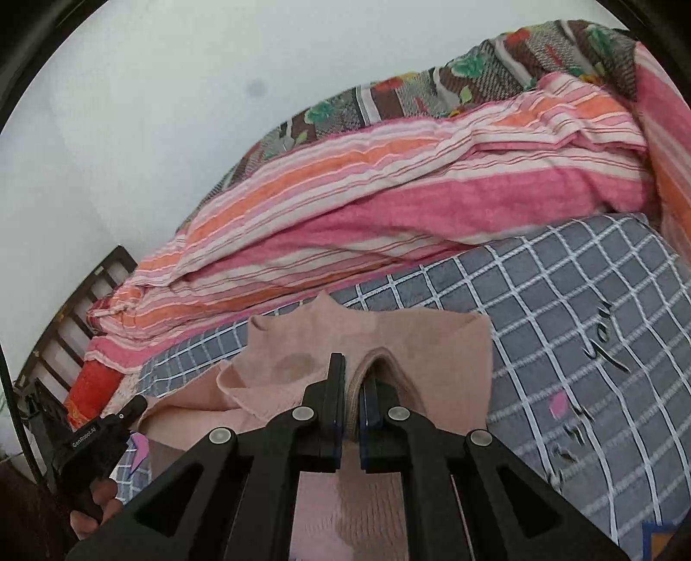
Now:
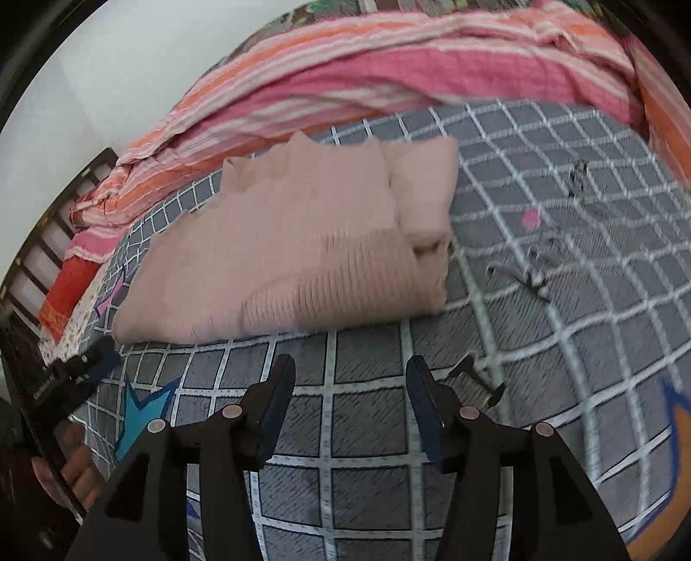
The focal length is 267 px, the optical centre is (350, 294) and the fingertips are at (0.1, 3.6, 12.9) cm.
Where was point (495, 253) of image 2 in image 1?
[525, 453]
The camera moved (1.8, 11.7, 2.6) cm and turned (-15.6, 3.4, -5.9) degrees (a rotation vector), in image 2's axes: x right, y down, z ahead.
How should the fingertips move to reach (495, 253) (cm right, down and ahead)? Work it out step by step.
Match in image 1: (525, 453)
Lens distortion: too large to triangulate
Depth by eye ≈ 15.2 cm
Right of the camera ≈ 9.3 cm
Down from the camera ≈ -2.7 cm
From the fingertips = (right, down, depth) - fingertips = (9.3, -2.7, 15.2) - (0.1, 3.6, 12.9) = (9.2, -6.3, 2.3) cm
Is that point where the fingertips would close? no
